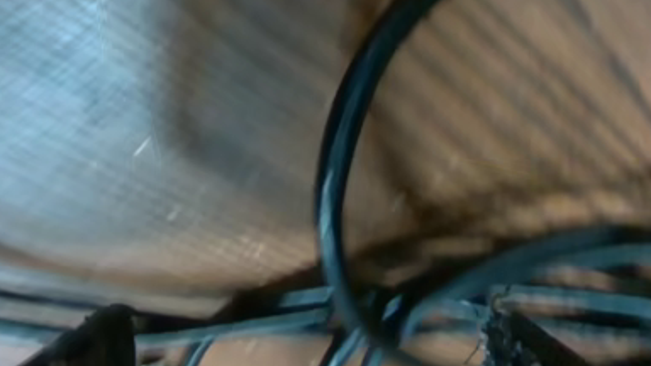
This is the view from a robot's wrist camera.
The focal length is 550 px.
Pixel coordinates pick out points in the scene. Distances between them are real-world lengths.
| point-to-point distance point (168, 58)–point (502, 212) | 7.6 centimetres |
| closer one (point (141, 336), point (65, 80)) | point (65, 80) |
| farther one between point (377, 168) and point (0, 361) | point (0, 361) |
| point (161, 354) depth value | 15.9 centimetres |
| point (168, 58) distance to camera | 8.7 centimetres |
